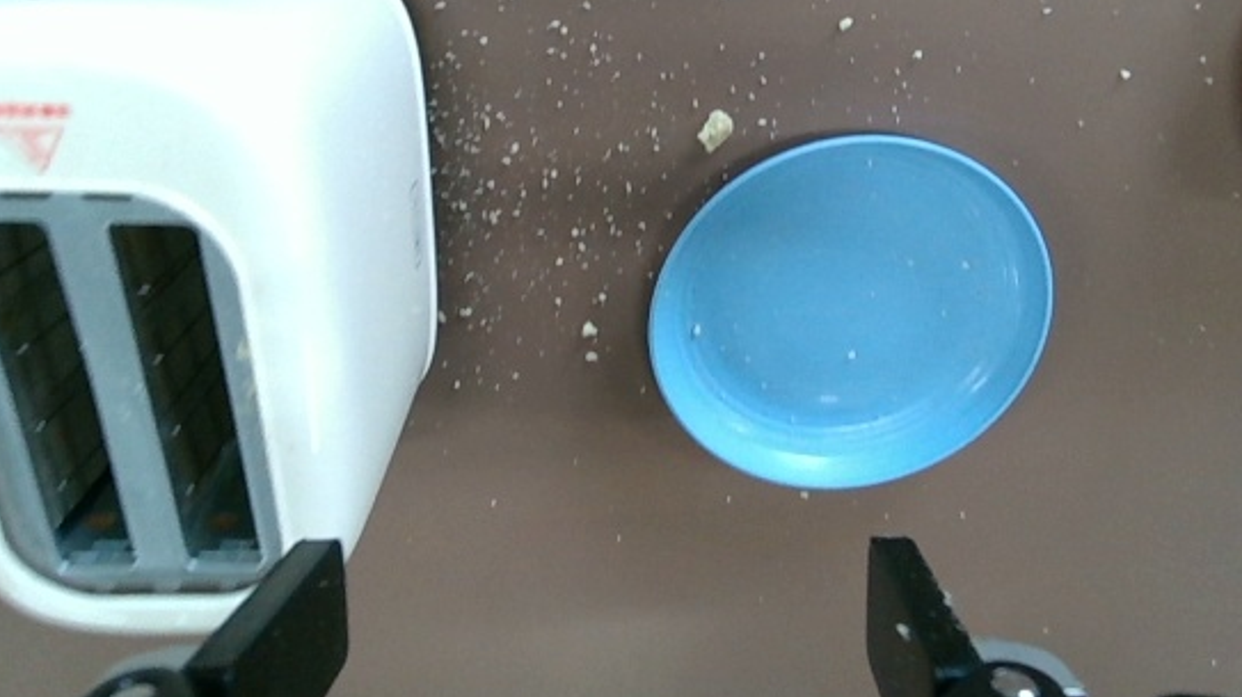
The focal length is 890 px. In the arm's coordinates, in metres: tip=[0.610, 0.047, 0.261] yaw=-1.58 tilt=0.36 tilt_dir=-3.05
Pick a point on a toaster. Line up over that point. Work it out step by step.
Toaster: pixel (156, 259)
Where the gripper would land: (618, 105)
Gap right in the image: about -0.142 m
Gap up in the image: about 0.003 m
Image right, in the arm's axes = (cos(yaw), sin(yaw)) = (cos(-1.58), sin(-1.58)) = (-0.009, -1.000)
Image up, in the arm's axes = (-sin(yaw), cos(yaw)) = (1.000, -0.009)
Move = gap right * image right + gap up * image up = -0.142 * (-0.009, -1.000) + 0.003 * (1.000, -0.009) = (0.004, 0.142) m
New position = tip + move = (0.610, 0.047) + (0.004, 0.142) = (0.614, 0.189) m
Distance to move = sqrt(0.004^2 + 0.142^2) = 0.142 m
Lined up before the move (within 0.02 m)? 0.142 >= 0.02, so no
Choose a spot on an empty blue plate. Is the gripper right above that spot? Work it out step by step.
Empty blue plate: pixel (852, 309)
Where the gripper would land: (618, 105)
Gap right in the image: about 0.113 m
Gap up in the image: about -0.110 m
Image right, in the arm's axes = (cos(yaw), sin(yaw)) = (cos(-1.58), sin(-1.58)) = (-0.009, -1.000)
Image up, in the arm's axes = (-sin(yaw), cos(yaw)) = (1.000, -0.009)
Move = gap right * image right + gap up * image up = 0.113 * (-0.009, -1.000) + (-0.110) * (1.000, -0.009) = (-0.111, -0.112) m
New position = tip + move = (0.610, 0.047) + (-0.111, -0.112) = (0.499, -0.065) m
Distance to move = sqrt((-0.111)^2 + (-0.112)^2) = 0.158 m
Lined up (within 0.02 m)? 0.158 >= 0.02, so no
